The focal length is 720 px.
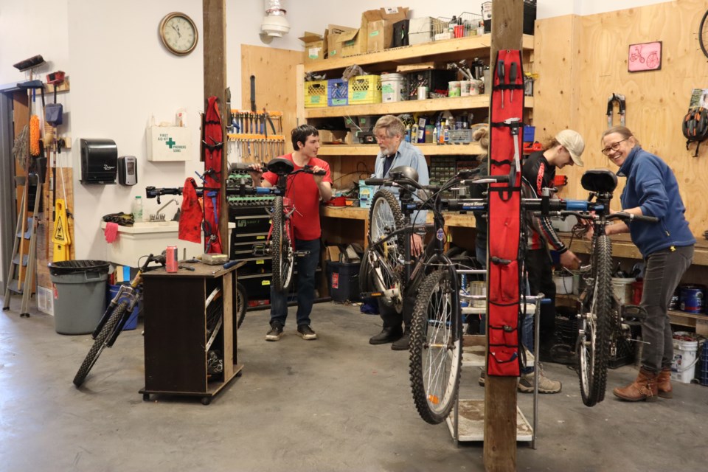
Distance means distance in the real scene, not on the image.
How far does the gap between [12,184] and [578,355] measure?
20.8 feet

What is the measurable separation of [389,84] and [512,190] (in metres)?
4.04

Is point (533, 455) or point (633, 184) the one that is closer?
point (533, 455)

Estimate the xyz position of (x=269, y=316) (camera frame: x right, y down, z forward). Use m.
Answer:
(-0.77, 0.74, 6.56)

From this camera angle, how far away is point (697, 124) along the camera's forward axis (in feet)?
16.8

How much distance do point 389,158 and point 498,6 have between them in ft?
7.86

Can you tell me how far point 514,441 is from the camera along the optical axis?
10.7ft

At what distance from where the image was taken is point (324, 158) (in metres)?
8.04

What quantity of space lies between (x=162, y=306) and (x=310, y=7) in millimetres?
4815

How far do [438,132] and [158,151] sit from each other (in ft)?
8.43

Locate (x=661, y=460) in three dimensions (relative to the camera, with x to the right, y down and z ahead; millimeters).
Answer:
(1505, 1100, 3520)

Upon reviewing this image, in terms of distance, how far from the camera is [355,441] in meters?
3.72

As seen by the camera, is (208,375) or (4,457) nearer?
(4,457)

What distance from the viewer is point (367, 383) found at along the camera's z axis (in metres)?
4.66

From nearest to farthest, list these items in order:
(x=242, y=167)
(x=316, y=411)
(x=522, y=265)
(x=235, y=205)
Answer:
(x=522, y=265) → (x=316, y=411) → (x=242, y=167) → (x=235, y=205)

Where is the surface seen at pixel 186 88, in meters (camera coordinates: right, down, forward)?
(-1.62, -1.42, 6.94)

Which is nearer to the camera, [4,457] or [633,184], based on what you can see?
[4,457]

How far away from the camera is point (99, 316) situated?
6.01 metres

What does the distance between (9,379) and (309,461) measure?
94.7 inches

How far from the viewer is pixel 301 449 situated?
3.62m

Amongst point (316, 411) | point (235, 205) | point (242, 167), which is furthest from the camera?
point (235, 205)

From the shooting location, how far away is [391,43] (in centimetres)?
695

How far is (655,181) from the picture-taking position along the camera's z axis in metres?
4.07
